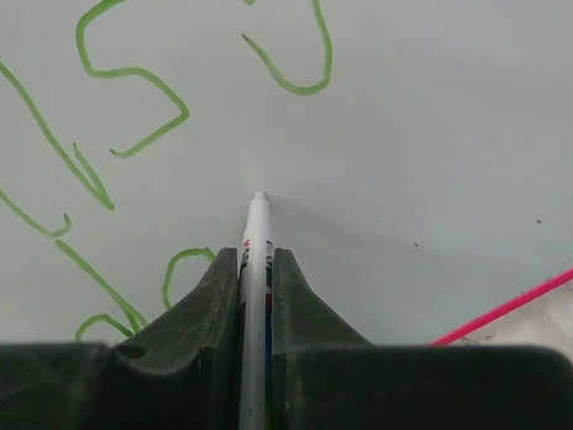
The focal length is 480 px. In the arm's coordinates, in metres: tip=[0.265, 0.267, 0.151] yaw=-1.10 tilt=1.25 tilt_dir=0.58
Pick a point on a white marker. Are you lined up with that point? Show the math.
White marker: pixel (258, 250)
Going straight down, the gripper lands at: (260, 261)
Error right in the image ≈ 0.001 m
Error up in the image ≈ 0.003 m
Image right, in the arm's axes = (cos(yaw), sin(yaw)) = (cos(-1.10), sin(-1.10)) = (0.454, -0.891)
Image up, in the arm's axes = (-sin(yaw), cos(yaw)) = (0.891, 0.454)
Move = error right · image right + error up · image up = 0.001 · (0.454, -0.891) + 0.003 · (0.891, 0.454) = (0.003, 0.000) m
Target = tip + move = (0.265, 0.267) + (0.003, 0.000) = (0.268, 0.267) m
Length of the move = √(0.003² + 0.000²) = 0.003 m
Lined up (within 0.02 m)? 0.003 < 0.02, so yes
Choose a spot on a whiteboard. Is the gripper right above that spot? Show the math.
Whiteboard: pixel (437, 84)
Going straight down, the gripper lands at: (260, 261)
Error right in the image ≈ 0.059 m
Error up in the image ≈ 0.065 m
Image right, in the arm's axes = (cos(yaw), sin(yaw)) = (cos(-1.10), sin(-1.10)) = (0.454, -0.891)
Image up, in the arm's axes = (-sin(yaw), cos(yaw)) = (0.891, 0.454)
Move = error right · image right + error up · image up = 0.059 · (0.454, -0.891) + 0.065 · (0.891, 0.454) = (0.085, -0.023) m
Target = tip + move = (0.265, 0.267) + (0.085, -0.023) = (0.350, 0.244) m
Length of the move = √(0.085² + (-0.023)²) = 0.088 m
Lined up (within 0.02 m)? 0.088 ≥ 0.02, so no
